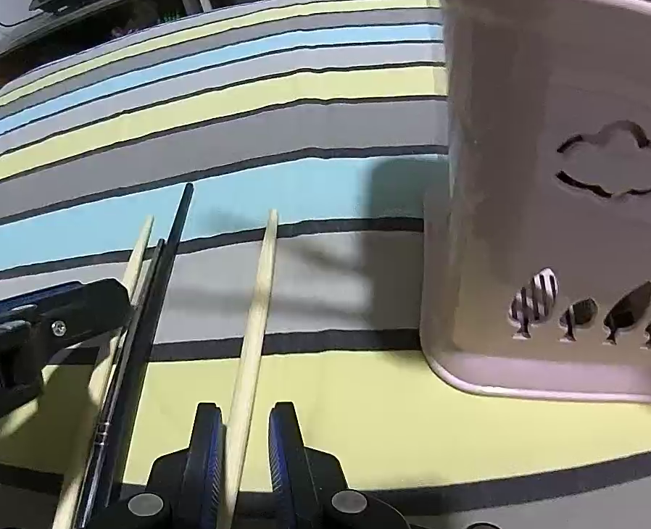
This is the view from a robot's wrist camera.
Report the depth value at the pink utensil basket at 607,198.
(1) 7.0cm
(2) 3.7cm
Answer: (1) 7.0cm
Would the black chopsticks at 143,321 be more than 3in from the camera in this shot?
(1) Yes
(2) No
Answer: (1) Yes
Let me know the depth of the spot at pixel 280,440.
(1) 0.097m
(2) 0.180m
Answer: (1) 0.097m
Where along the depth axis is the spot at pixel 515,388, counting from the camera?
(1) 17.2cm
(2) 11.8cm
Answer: (2) 11.8cm
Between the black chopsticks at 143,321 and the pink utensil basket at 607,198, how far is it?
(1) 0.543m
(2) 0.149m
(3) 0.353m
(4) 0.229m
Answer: (2) 0.149m
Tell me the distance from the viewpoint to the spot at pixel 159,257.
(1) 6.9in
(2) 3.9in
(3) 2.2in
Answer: (1) 6.9in
